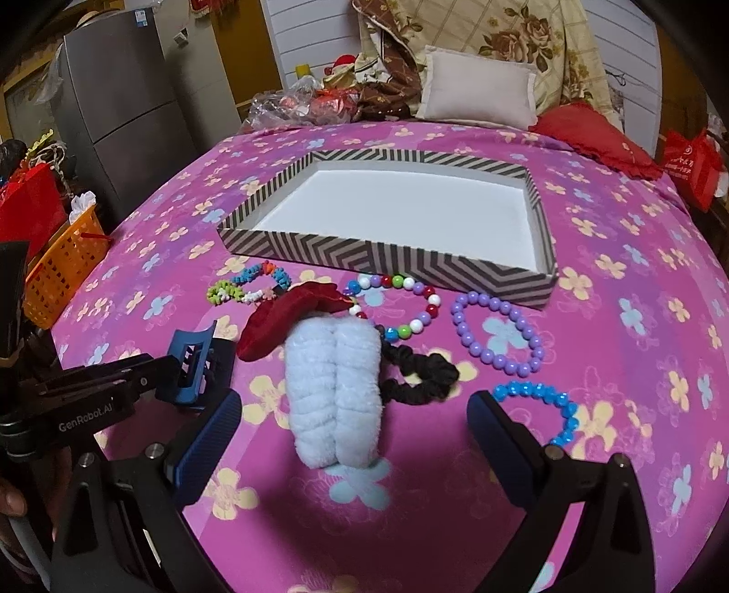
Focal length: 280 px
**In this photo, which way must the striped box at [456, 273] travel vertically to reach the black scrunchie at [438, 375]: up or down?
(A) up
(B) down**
(B)

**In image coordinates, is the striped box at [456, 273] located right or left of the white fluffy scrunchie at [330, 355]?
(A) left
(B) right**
(B)

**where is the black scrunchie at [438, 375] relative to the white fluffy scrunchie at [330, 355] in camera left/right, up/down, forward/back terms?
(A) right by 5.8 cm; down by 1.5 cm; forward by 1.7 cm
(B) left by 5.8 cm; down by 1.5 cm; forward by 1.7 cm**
(A)

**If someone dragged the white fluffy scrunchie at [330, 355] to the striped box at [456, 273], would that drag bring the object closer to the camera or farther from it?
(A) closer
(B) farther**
(B)

